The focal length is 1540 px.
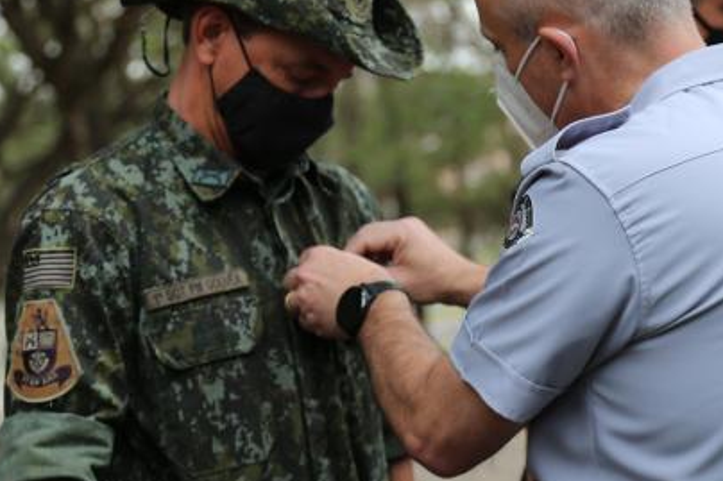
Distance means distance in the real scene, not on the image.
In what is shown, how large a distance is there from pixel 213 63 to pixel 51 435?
789 millimetres

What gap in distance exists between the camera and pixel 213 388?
2.78 meters

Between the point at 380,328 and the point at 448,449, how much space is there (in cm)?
31

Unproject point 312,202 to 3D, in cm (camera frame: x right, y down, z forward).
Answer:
(-10, -8, 309)

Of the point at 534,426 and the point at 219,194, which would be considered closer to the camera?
the point at 534,426

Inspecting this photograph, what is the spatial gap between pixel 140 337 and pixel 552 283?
0.99 metres

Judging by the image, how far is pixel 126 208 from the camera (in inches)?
110

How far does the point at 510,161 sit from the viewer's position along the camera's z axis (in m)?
29.9

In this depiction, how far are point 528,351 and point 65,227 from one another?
1.03 meters

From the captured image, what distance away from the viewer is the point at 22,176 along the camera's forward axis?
56.7ft

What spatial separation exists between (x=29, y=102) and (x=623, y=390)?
1588cm

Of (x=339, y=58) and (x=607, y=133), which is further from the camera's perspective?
(x=339, y=58)

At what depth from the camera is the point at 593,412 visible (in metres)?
2.06

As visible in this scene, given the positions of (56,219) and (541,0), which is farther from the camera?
(56,219)

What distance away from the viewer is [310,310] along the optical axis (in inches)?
105

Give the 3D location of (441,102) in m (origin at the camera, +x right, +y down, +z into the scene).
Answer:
(1.30, -2.26, 25.17)

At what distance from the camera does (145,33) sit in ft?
10.3

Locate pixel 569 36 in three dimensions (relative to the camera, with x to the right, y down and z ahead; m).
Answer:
(0.30, -0.30, 2.23)

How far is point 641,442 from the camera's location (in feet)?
6.59

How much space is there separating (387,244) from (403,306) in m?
0.34

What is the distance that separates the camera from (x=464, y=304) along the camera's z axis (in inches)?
109
